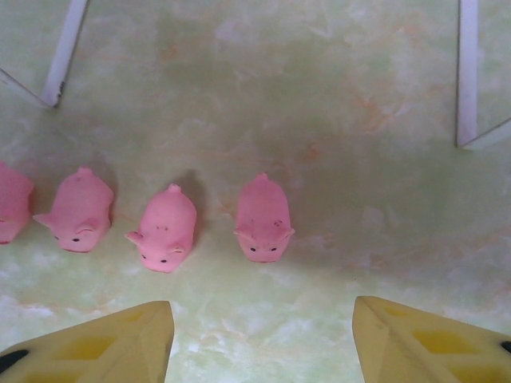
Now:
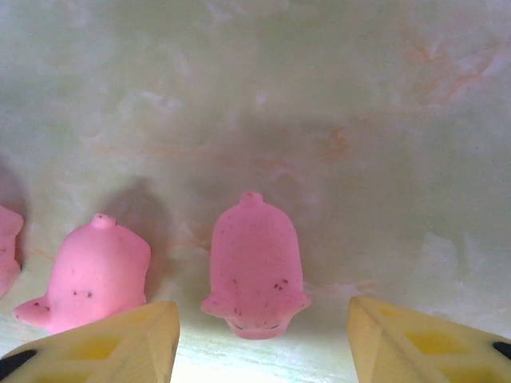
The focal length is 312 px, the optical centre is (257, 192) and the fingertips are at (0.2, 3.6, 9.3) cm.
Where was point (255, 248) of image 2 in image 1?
[264, 202]
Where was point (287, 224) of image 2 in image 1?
[281, 191]
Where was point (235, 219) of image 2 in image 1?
[252, 186]
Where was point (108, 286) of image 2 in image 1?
[177, 225]
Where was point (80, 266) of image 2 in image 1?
[161, 212]
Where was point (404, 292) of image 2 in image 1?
[352, 241]
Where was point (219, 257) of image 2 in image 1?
[243, 207]
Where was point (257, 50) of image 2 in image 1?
[263, 97]
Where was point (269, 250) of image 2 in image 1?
[271, 204]
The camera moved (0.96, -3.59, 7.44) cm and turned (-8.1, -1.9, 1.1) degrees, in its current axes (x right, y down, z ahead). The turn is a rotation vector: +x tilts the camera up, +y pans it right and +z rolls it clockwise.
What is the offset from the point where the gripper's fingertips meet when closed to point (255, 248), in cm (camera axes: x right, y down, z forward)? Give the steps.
Same point in image 1: (264, 202)
Lens distortion: small
With the camera's turn undone = (264, 202) rotated by (8.1, 1.9, -1.1) degrees = (274, 157)
Disparity in y = 157 − 248 = -91 px
Pixels from centre = 157 − 192 = -35 px
Depth = (focal length × move down − pixels from centre × move ahead) ÷ disparity = (312 × (-3.59) − (-35) × 7.44) ÷ (-91) = (-1120.08 − (-260.4)) ÷ (-91) = -859.68 ÷ (-91) = 9.4 cm
Right of the camera = (x − centre x) × depth ÷ focal length = (255 − 257) × 9.4 ÷ 312 = -0.1 cm
Down from the camera = (y − centre y) × depth ÷ focal length = (248 − 192) × 9.4 ÷ 312 = 1.7 cm
Offset = (right, down, depth) − fingertips = (-0.1, 1.7, 9.4) − (0.2, 3.6, 9.3) = (-0.3, -1.9, 0.1) cm
Between the fingers? maybe
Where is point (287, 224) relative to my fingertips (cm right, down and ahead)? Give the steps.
Same point in image 1: (281, 191)
Lens distortion: small
With the camera's turn undone = (281, 191) rotated by (8.1, 1.9, -1.1) degrees = (291, 146)
Disparity in y = 146 − 224 = -78 px
Pixels from centre = 146 − 192 = -46 px
Depth = (focal length × move down − pixels from centre × move ahead) ÷ disparity = (312 × (-3.59) − (-46) × 7.44) ÷ (-78) = (-1120.08 − (-342.24)) ÷ (-78) = -777.84 ÷ (-78) = 10.0 cm
Right of the camera = (x − centre x) × depth ÷ focal length = (287 − 257) × 10.0 ÷ 312 = 1.0 cm
Down from the camera = (y − centre y) × depth ÷ focal length = (224 − 192) × 10.0 ÷ 312 = 1.0 cm
Offset = (right, down, depth) − fingertips = (1.0, 1.0, 10.0) − (0.2, 3.6, 9.3) = (0.8, -2.6, 0.7) cm
Between the fingers? no
